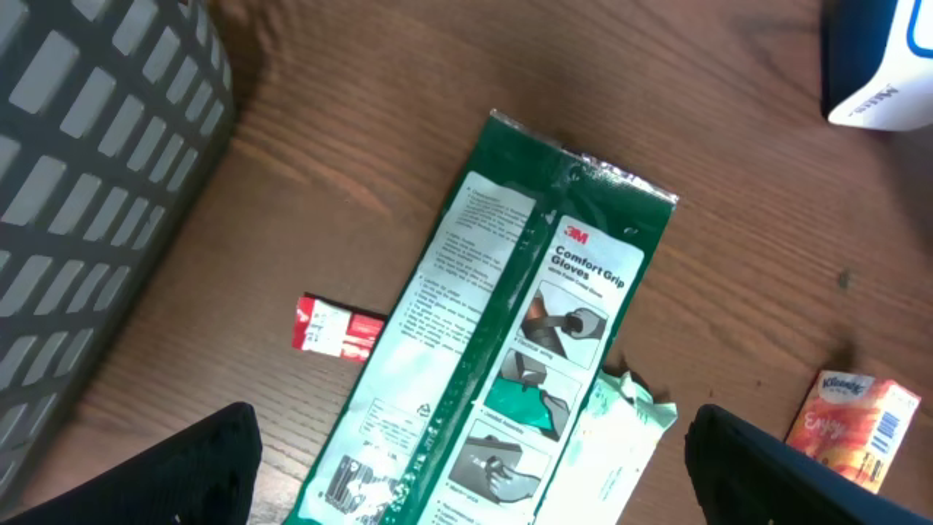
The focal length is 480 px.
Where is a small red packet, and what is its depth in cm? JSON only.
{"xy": [338, 328], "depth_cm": 30.9}
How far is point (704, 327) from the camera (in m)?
0.342
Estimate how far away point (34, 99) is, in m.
0.159
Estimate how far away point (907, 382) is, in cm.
35.5
